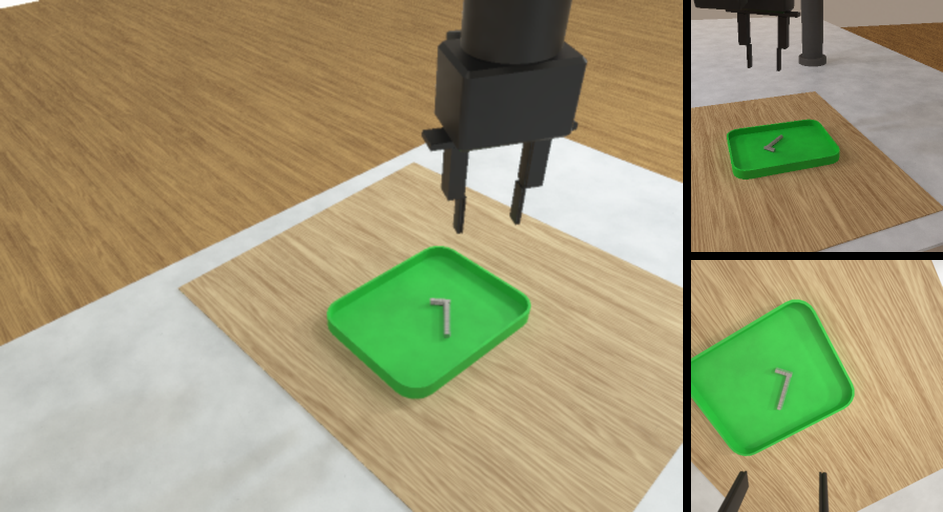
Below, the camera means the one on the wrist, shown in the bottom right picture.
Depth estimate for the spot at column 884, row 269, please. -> Approximately 20.9 centimetres.
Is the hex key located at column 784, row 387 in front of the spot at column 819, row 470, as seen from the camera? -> Yes.
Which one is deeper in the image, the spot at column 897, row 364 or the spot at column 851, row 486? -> That's the spot at column 851, row 486.
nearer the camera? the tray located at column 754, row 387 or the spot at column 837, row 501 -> The tray located at column 754, row 387, by the look of it.
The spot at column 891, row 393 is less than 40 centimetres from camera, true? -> Yes.
